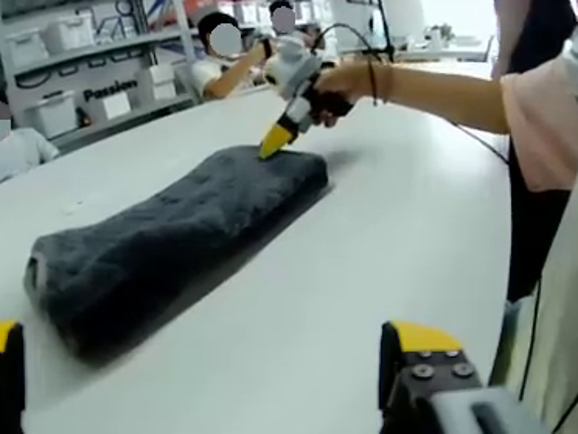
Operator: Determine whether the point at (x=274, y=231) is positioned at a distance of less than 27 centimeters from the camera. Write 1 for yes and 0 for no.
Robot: 0
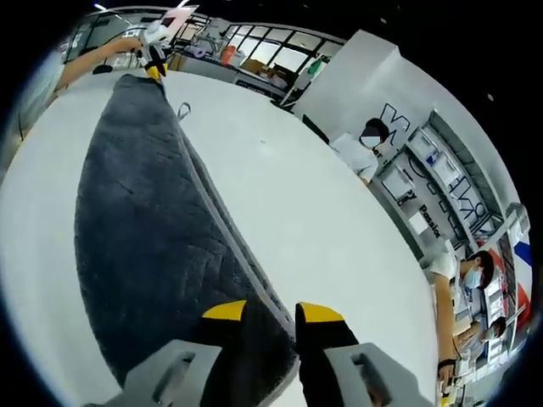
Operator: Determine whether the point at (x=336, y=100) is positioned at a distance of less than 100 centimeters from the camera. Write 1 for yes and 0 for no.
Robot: 0
